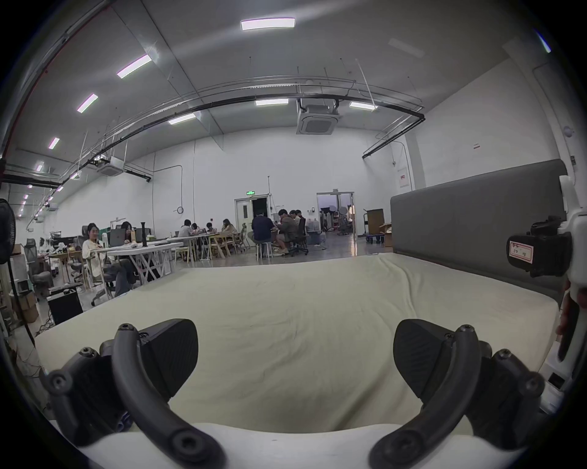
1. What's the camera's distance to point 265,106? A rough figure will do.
Around 5.3 m
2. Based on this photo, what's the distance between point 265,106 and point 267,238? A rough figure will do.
Around 5.1 m
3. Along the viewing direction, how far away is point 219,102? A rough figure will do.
Around 3.0 m
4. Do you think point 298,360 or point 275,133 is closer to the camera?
Point 298,360
